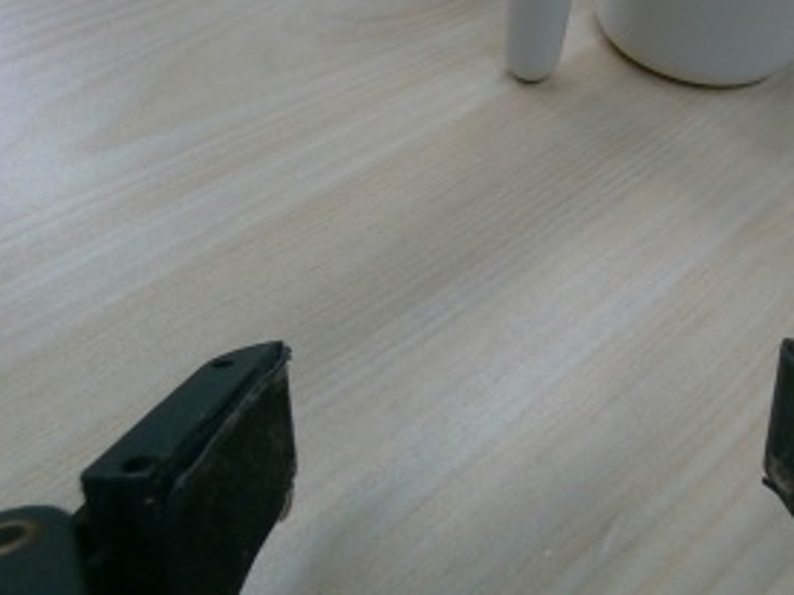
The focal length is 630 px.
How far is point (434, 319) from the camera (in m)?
0.148
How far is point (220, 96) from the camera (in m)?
0.185
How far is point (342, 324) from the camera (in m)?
0.145
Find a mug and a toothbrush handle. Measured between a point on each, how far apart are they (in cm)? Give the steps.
Mug: at (714, 33), depth ≈ 18.7 cm
Toothbrush handle: at (535, 44), depth ≈ 18.6 cm
Difference across the image ≈ 5.4 cm
Depth difference = 18.7 − 18.6 = 0.1 cm
Total distance = √(difference across the image² + depth difference²) = √(5.4² + 0.1²) = 5.4 cm
